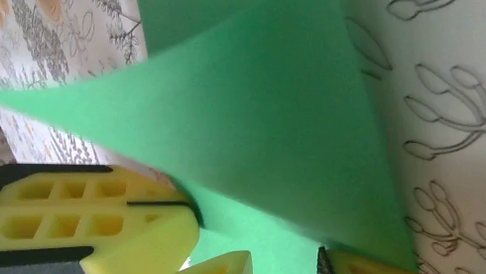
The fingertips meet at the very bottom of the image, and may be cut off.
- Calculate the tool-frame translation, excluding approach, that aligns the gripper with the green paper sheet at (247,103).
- 0.9 centimeters to the left, then 3.9 centimeters up
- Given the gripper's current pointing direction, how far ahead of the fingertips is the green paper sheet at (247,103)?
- 0.8 centimeters
